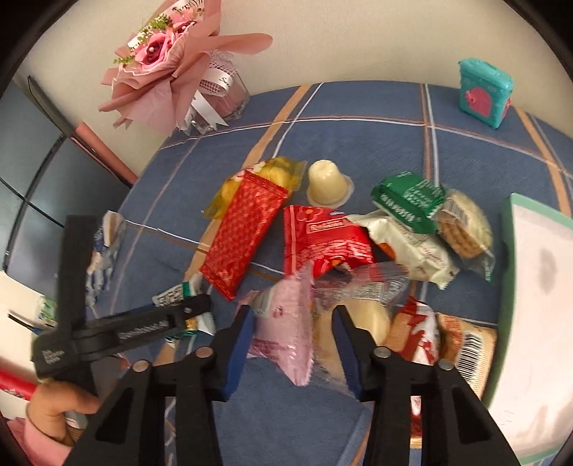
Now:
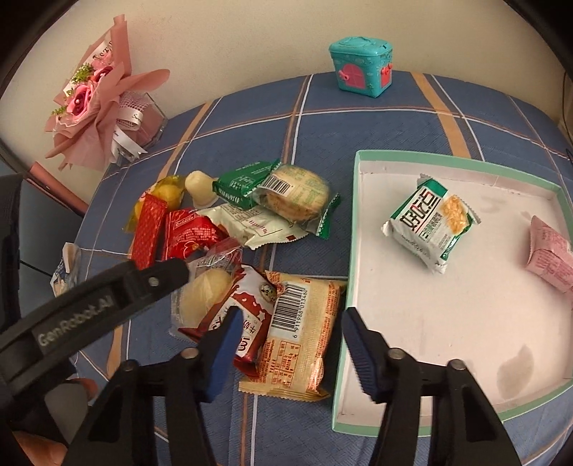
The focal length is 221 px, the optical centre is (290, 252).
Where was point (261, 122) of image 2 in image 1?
[389, 122]
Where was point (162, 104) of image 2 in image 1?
[244, 77]
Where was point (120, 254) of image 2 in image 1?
[187, 240]
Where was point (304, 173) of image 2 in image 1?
[470, 203]
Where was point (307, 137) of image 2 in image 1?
[446, 156]
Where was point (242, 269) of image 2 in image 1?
[417, 307]
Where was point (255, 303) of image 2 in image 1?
[431, 351]
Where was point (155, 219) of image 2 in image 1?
[264, 209]
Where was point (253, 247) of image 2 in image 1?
[440, 287]
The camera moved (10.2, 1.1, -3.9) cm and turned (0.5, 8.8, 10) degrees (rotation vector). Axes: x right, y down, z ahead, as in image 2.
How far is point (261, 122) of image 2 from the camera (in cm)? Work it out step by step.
Match in image 1: (389, 122)
Lens distortion: too large to triangulate
Depth by eye ≈ 28.4 cm
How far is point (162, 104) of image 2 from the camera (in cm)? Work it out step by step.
Match in image 1: (244, 77)
Lens distortion: too large to triangulate
Depth by eye ≈ 41.1 cm
